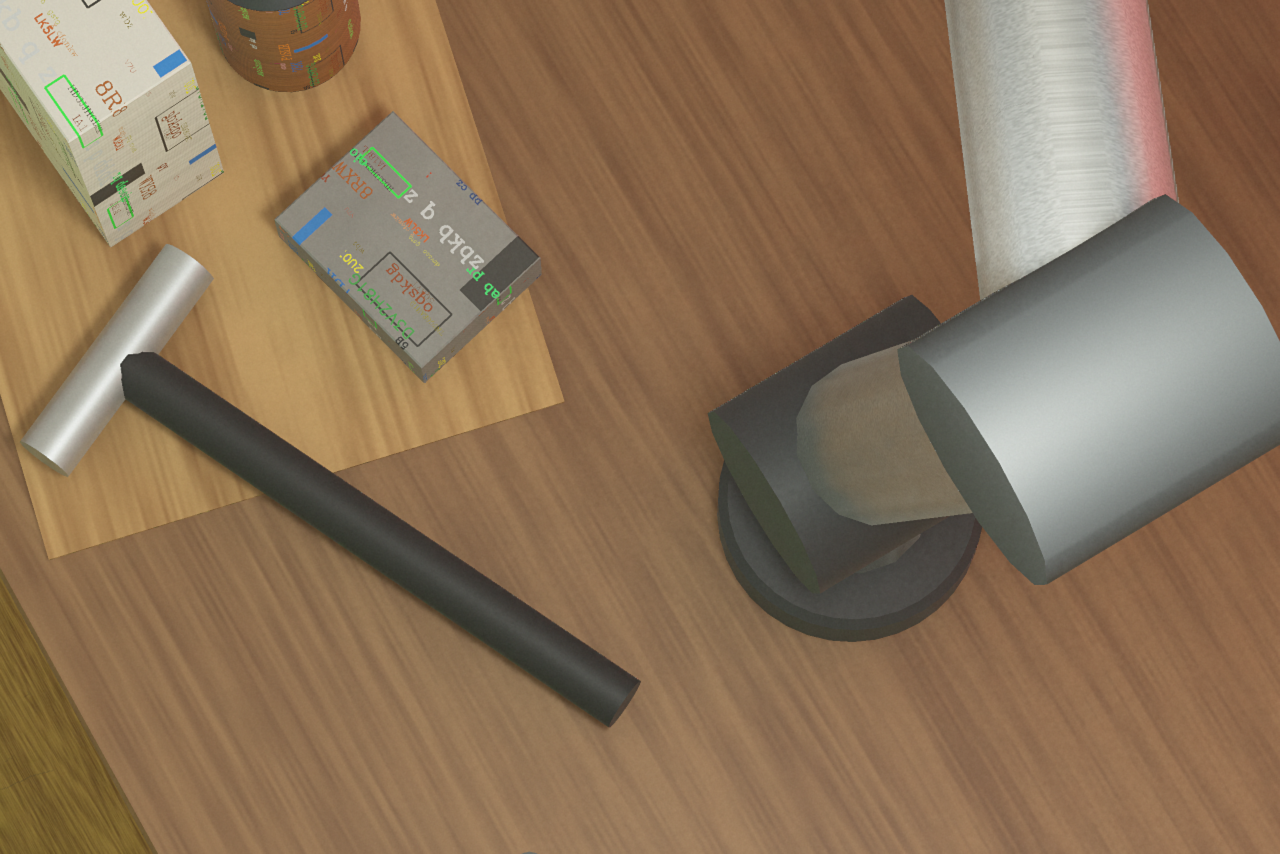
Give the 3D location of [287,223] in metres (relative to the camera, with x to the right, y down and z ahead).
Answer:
(-0.157, -0.091, 2.084)

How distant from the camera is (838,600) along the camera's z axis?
6.687ft

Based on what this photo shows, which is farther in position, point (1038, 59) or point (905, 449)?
point (905, 449)

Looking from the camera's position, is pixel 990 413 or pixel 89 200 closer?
pixel 990 413

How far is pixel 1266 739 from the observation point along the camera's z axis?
205.9 cm

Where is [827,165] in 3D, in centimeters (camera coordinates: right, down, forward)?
(8.5, -11.9, 212.2)

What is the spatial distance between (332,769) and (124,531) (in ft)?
0.466

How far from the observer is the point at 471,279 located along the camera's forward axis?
2.078 metres

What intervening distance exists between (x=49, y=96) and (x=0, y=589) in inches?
40.11

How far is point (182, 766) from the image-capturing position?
2057mm

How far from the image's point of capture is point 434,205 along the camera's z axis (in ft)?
6.843

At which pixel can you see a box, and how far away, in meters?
(408, 246), 2.081 meters

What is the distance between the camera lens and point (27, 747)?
2.914 meters

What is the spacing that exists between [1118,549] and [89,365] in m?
0.463

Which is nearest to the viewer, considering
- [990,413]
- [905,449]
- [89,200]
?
[990,413]

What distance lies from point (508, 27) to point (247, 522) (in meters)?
0.258

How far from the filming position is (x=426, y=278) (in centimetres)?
207.8

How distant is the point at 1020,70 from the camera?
5.057 feet
